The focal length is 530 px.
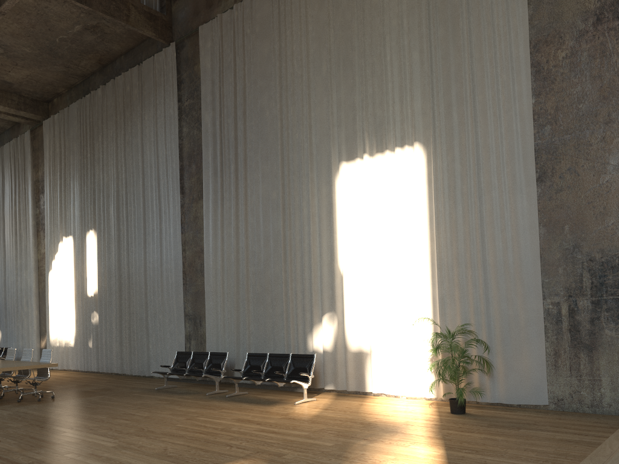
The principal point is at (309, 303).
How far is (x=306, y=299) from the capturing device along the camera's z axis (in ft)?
35.1

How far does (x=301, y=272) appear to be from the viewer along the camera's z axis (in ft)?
35.6

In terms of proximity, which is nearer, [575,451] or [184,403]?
[575,451]

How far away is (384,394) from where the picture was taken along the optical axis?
972 cm

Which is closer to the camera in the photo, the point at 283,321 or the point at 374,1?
the point at 374,1

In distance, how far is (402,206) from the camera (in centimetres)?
930

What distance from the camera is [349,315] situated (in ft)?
32.8

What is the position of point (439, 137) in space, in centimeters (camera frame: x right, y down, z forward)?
(217, -278, 887)

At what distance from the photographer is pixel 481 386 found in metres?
8.37

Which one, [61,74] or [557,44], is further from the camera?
[61,74]

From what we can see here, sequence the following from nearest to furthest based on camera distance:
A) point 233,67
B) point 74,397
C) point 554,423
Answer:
point 554,423
point 74,397
point 233,67

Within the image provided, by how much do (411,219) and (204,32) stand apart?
7.57 m

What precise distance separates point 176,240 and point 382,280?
632cm

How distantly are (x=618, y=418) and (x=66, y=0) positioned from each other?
573 inches

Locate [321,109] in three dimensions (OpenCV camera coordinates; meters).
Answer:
(0.23, -3.84, 10.47)

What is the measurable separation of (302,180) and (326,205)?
82 centimetres

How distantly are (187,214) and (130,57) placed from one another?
5508mm

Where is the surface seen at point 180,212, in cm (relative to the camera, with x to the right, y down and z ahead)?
(-327, -232, 1348)

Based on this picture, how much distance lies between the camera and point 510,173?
8076mm

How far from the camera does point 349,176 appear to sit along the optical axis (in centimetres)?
1004

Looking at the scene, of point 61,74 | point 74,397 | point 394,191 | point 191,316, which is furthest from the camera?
point 61,74

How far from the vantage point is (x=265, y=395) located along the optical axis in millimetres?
10428

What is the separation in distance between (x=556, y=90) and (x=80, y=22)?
12.0 meters
